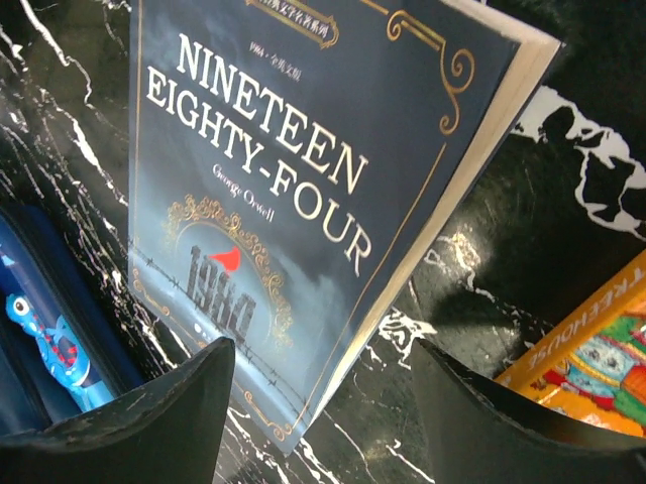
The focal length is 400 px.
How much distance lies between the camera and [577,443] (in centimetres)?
6.2

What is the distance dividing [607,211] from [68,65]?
10.07 inches

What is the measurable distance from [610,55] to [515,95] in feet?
0.069

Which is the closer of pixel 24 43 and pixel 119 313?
pixel 24 43

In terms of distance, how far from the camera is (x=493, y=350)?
14.2 centimetres

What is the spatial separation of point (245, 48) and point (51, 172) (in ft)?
0.758

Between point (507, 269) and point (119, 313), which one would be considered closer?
point (507, 269)

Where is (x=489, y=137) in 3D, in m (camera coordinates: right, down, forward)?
(0.042, -0.028, 0.101)

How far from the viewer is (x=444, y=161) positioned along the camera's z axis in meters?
0.106

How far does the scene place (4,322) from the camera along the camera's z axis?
1.009ft

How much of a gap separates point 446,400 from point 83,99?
0.774ft

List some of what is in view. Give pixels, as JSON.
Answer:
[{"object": "book", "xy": [303, 182]}]

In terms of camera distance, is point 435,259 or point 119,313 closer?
point 435,259

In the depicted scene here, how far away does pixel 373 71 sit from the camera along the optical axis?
10.5 centimetres

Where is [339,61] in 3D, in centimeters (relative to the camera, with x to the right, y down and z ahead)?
(0.3, -5.2, 10.9)

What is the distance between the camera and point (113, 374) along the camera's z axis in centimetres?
30.5

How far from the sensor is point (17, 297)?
0.299m

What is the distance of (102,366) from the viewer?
0.302 meters
